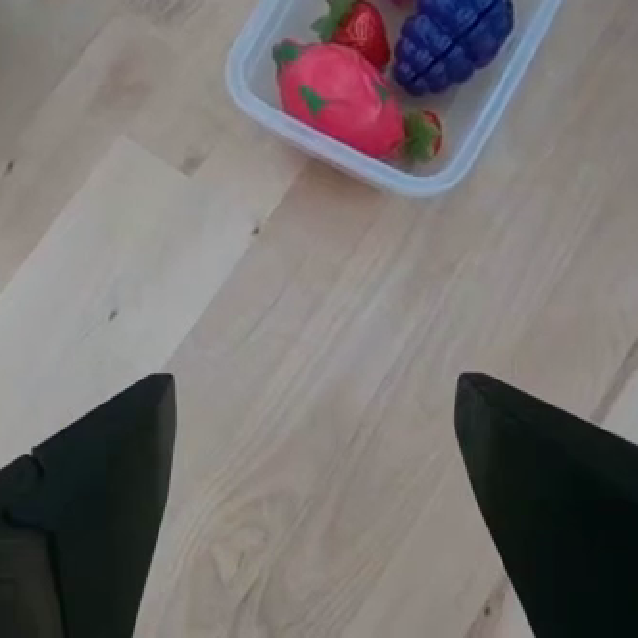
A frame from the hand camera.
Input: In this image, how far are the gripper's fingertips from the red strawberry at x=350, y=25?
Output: 25.5 centimeters
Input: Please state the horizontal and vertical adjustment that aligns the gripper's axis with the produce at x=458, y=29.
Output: right 8.0 centimeters; up 7.4 centimeters
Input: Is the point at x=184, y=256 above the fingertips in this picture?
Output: yes
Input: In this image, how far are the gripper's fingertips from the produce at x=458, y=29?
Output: 24.7 centimeters
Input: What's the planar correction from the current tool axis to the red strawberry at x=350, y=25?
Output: right 3.2 centimeters; up 7.7 centimeters
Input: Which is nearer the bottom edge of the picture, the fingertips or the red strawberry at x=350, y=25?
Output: the fingertips
